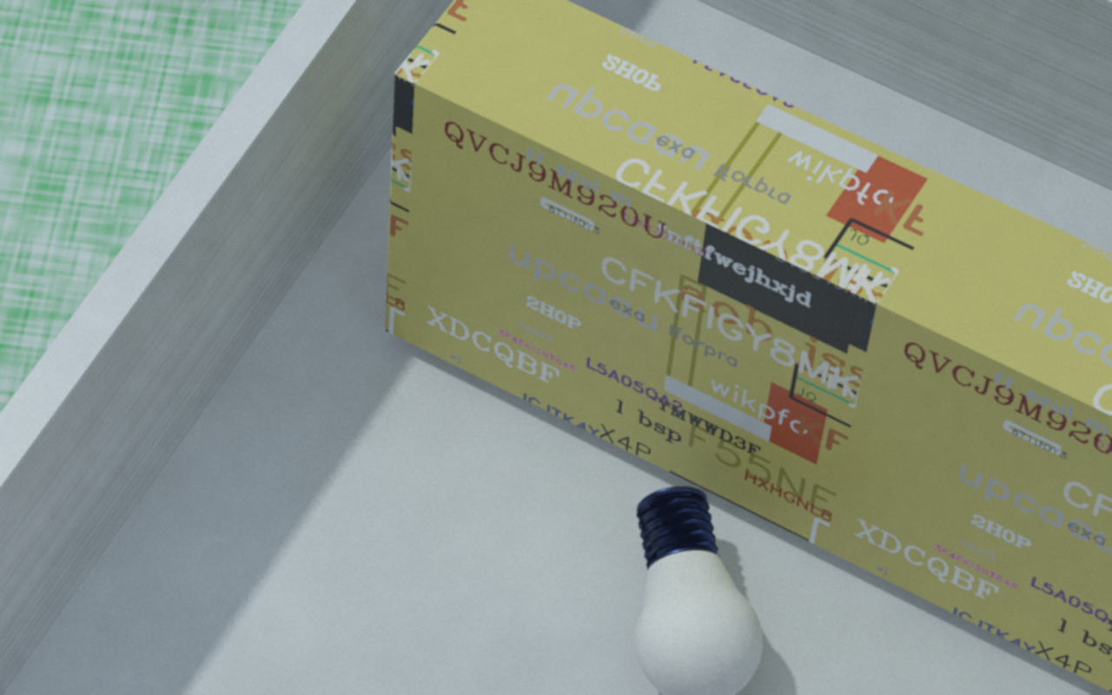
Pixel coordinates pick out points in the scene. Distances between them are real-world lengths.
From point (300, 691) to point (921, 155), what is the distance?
0.671 feet

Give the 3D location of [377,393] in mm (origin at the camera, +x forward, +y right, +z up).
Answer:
(864, -42, -11)

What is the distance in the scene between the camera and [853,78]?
0.91 meters

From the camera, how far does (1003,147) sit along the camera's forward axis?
89.6 centimetres

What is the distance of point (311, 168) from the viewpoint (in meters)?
0.85

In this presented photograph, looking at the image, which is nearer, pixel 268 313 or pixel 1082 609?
pixel 1082 609

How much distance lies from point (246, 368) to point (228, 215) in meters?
0.06

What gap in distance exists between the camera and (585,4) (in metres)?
0.92

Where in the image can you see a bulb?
[691, 602]

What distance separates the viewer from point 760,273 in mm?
776

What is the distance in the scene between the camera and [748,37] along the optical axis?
0.91 m

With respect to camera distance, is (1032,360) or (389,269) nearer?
(1032,360)

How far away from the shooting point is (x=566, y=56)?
0.80 m

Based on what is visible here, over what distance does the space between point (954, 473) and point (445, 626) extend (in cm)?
12.4

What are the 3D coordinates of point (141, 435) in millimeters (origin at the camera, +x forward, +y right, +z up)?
(832, -94, -20)

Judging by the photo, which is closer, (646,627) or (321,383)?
(646,627)

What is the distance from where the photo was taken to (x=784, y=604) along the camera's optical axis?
2.740ft

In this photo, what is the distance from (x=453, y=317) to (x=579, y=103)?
78mm
